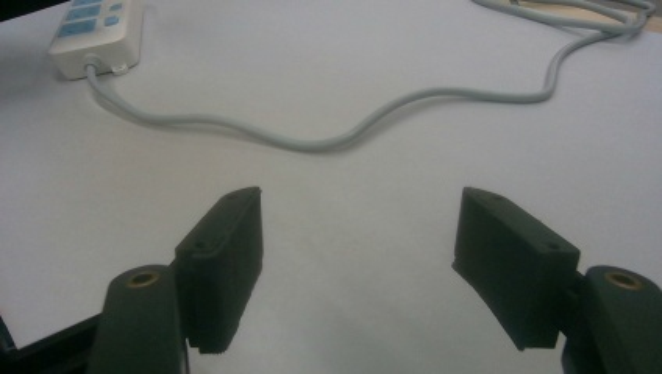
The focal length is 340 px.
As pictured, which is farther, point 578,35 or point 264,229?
point 578,35

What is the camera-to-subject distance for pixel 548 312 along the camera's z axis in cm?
7.4

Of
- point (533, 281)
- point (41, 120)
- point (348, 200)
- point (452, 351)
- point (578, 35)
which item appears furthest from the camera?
point (578, 35)

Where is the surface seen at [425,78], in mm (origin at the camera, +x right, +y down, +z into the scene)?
(81, -92, 288)

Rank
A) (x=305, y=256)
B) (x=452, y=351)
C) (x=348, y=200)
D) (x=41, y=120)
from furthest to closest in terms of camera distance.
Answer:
(x=41, y=120), (x=348, y=200), (x=305, y=256), (x=452, y=351)

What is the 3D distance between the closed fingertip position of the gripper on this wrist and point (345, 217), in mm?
92

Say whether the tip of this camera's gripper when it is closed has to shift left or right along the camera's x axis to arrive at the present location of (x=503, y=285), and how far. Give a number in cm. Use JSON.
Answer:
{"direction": "right", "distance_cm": 3.3}

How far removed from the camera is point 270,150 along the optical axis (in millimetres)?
243

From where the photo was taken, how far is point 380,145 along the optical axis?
240mm

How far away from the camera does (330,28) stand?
13.97 inches

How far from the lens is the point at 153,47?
1.153ft

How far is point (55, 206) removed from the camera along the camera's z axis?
8.72 inches

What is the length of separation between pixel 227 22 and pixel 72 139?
0.675 feet

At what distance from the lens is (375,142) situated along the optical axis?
24.2 centimetres

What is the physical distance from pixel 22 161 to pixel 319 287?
0.246 metres

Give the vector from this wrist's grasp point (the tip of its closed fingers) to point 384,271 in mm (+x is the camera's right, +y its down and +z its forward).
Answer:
(20, 39, 67)

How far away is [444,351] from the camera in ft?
0.504

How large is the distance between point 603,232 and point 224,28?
1.243 ft

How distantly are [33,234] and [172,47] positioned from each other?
22.5cm

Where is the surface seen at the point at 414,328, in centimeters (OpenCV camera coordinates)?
(4.0, 6.7, 16.1)

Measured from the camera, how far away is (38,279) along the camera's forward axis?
0.188 metres

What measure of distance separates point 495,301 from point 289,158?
0.174 meters

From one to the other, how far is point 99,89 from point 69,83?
0.149ft

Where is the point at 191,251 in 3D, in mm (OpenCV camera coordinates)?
(-27, 13, 67)

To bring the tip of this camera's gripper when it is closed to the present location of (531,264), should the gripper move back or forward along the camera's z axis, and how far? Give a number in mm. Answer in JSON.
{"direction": "back", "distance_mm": 39}

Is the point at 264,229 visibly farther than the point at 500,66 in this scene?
No

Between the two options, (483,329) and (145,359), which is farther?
(483,329)
